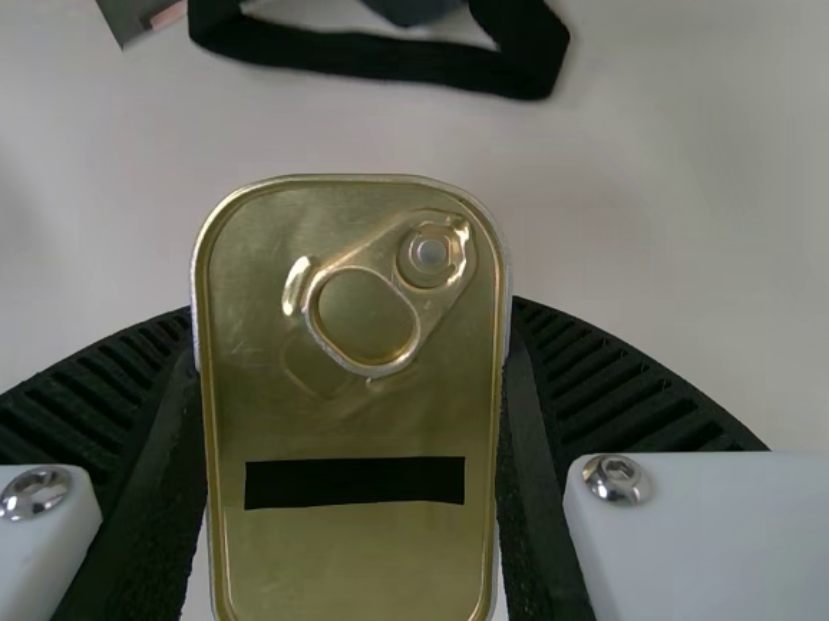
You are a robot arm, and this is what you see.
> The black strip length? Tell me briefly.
3.8 cm or so.
